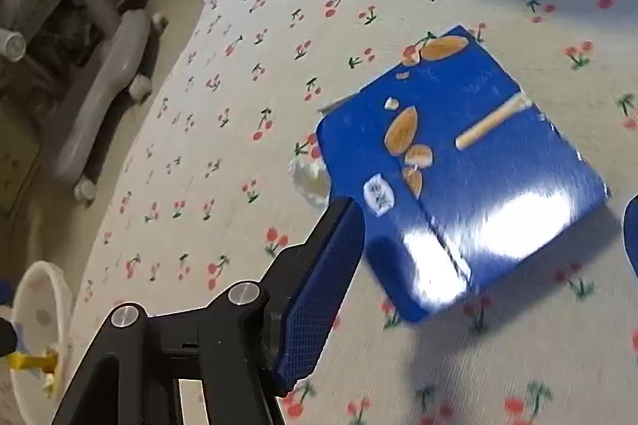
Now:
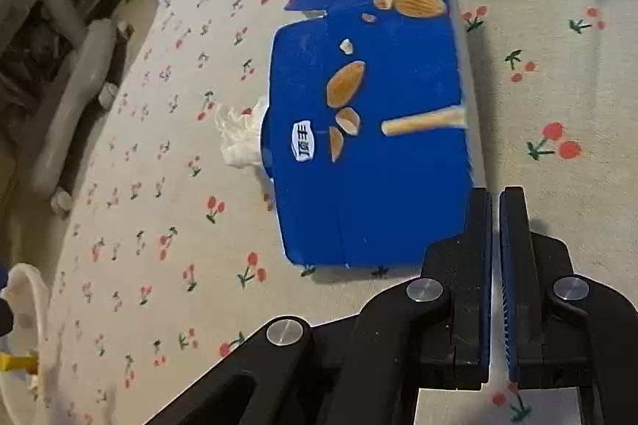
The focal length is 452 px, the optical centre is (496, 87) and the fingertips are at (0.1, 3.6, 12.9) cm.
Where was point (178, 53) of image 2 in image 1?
[228, 61]
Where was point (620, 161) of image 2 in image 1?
out of view
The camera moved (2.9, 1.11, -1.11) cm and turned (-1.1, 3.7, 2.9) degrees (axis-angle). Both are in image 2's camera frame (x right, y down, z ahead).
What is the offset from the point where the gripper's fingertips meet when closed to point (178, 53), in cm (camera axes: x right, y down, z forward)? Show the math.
Same point in image 1: (228, 61)
Lens distortion: too large to triangulate
Depth: about 25.4 cm
Right of the camera: about -21.8 cm
Down from the camera: about -2.3 cm
Offset = (right, down, depth) - fingertips = (-21.8, -2.3, 25.4) - (0.1, 3.6, 12.9) = (-21.9, -5.9, 12.5) cm
Would closing now pinch that exact spot? no
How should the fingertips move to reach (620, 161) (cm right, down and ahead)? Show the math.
Same point in image 1: out of view, so can't triangulate
Depth: about 13.7 cm
Right of the camera: about 3.9 cm
Down from the camera: about 2.3 cm
Offset = (right, down, depth) - fingertips = (3.9, 2.3, 13.7) - (0.1, 3.6, 12.9) = (3.8, -1.3, 0.8) cm
Would closing now pinch that exact spot? maybe
